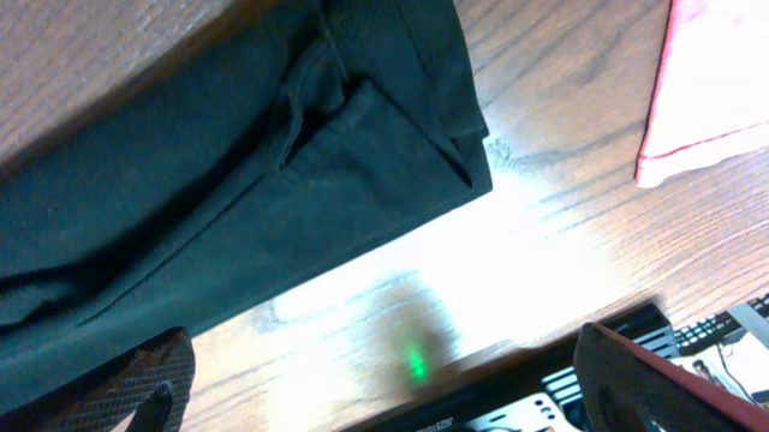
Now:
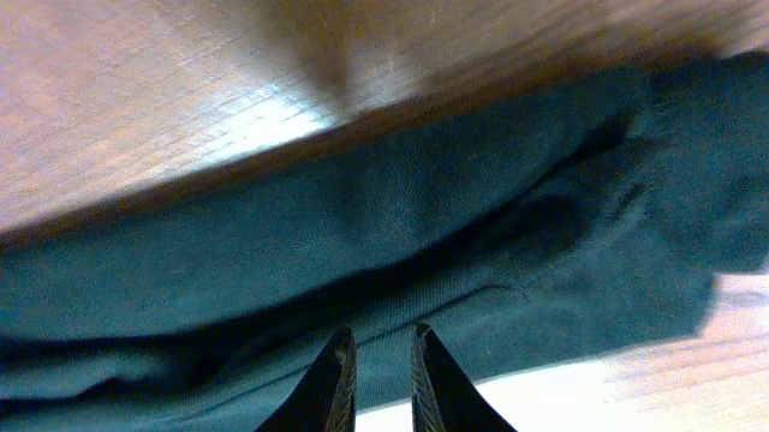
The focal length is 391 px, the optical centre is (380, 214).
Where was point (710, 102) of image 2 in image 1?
out of view
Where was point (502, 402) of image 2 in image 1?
[388, 284]
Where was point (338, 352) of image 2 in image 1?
on the gripper
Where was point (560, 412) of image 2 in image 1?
[442, 284]
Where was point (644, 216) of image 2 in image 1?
[382, 98]
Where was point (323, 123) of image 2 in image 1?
[119, 75]
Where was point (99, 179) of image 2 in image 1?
out of view
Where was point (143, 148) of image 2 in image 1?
out of view
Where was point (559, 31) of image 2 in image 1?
out of view
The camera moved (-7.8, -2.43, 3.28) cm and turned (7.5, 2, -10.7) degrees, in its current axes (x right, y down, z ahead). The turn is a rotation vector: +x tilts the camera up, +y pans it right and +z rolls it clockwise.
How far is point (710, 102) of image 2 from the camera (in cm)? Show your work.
Same point in image 1: out of view, so can't triangulate
Depth by eye ≈ 10.2 cm
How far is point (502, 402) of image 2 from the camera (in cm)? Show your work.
Same point in image 1: (388, 284)
Lens distortion: small
With the camera's turn undone = (388, 284) rotated by (-7.5, -2, 10.7) degrees = (356, 337)
Parallax in x = 356 − 502 = -146 px
Pixels from centre = 356 − 380 = -24 px
Depth = (focal length × move right − pixels from centre × move ahead) ÷ parallax = (391 × (-7.8) − (-24) × 3.28) ÷ (-146) = (-3049.8 − (-78.72)) ÷ (-146) = -2971.08 ÷ (-146) = 20.3 cm
